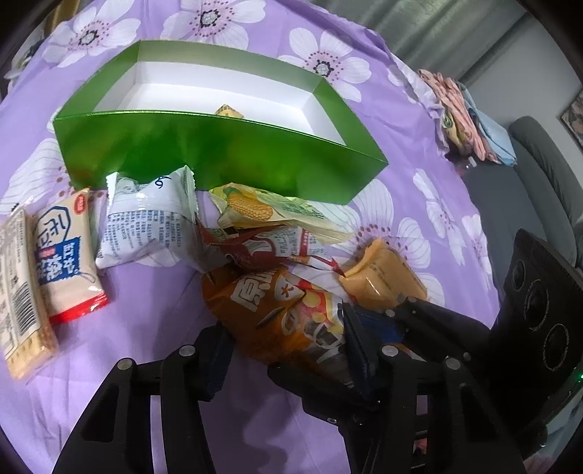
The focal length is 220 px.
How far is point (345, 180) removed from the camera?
0.194 m

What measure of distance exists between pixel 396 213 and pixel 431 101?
0.531 meters

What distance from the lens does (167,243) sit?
0.099 metres

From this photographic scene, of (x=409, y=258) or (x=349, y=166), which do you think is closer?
(x=349, y=166)

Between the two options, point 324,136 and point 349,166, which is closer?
point 349,166

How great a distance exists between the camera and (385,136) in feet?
1.391

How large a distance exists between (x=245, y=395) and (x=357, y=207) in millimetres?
213

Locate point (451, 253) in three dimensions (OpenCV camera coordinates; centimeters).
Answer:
(29.9, 0.8, 33.7)

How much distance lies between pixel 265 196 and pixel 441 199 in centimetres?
55.1

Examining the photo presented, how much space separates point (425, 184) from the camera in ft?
1.319

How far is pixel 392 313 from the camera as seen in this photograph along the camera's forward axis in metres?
0.129

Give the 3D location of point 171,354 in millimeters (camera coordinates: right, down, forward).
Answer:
(-46, 41, 72)

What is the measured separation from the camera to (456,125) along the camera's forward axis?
498mm

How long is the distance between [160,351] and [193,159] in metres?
0.122

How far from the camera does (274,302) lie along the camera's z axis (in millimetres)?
100

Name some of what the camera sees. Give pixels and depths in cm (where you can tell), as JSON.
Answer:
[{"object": "green box", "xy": [218, 160], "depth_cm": 14.0}, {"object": "grey sofa", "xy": [539, 175]}, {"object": "white packet", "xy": [149, 226], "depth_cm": 9.3}, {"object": "corn packet", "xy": [262, 212], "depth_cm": 12.3}, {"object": "red-white packet", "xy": [269, 248], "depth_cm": 11.0}, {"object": "cracker pack", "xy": [18, 292]}]

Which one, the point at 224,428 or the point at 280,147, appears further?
the point at 280,147

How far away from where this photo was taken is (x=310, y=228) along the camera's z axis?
13.4 centimetres
